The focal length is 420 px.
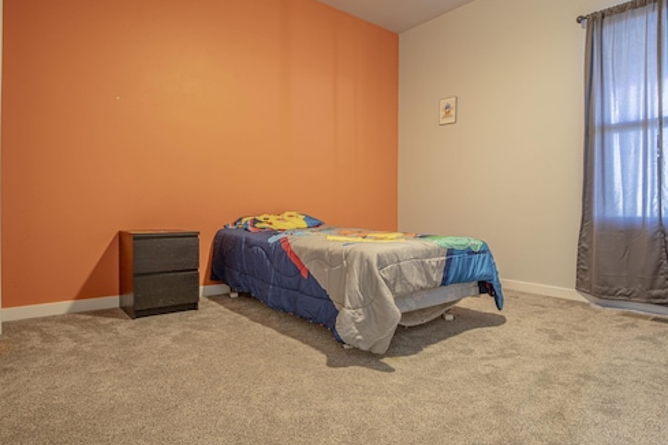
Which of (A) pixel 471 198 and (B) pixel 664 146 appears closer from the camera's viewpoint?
(B) pixel 664 146

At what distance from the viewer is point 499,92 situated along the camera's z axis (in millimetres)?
3810

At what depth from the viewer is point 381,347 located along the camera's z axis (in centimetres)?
203

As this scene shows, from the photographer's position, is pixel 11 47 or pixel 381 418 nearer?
pixel 381 418

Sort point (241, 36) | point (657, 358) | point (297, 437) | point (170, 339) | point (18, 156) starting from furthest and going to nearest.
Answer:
point (241, 36) → point (18, 156) → point (170, 339) → point (657, 358) → point (297, 437)

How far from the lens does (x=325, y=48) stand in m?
4.25

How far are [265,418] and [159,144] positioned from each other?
2517 mm

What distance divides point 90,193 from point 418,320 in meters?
2.44

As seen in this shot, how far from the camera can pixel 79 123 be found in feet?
10.0

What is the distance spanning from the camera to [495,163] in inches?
152

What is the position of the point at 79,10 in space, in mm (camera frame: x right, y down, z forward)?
(-1742, -1471, 3026)

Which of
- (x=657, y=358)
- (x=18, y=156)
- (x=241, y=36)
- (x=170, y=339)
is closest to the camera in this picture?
(x=657, y=358)

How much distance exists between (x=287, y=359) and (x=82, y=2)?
9.31 ft

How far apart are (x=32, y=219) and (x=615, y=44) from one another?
4291mm

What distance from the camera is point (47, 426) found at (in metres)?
1.50

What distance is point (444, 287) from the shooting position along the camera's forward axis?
2.48m

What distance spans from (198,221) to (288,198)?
87 cm

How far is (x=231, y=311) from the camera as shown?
3042mm

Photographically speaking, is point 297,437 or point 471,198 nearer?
point 297,437

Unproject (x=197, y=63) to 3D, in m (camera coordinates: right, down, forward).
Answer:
(-1.10, -1.31, 3.51)

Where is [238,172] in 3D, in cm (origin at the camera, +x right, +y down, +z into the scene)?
(-82, -44, 373)

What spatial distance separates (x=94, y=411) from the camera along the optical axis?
5.26ft

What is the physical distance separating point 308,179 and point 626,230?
9.06ft
